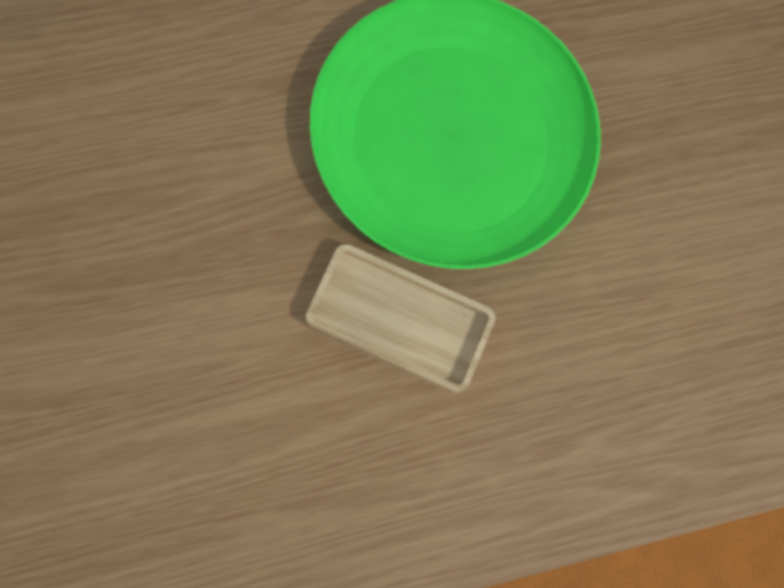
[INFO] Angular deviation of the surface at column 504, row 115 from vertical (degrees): 90
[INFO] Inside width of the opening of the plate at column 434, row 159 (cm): 18.3
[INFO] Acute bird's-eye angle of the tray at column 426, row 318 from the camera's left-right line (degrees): 23
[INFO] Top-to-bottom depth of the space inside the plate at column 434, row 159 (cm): 1.5
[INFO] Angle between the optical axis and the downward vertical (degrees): 15
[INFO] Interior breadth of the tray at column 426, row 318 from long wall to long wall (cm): 4.9
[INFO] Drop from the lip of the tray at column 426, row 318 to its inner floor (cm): 0.8
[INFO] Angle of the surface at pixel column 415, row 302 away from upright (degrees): 90
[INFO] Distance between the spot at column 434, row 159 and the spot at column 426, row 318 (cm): 10.7
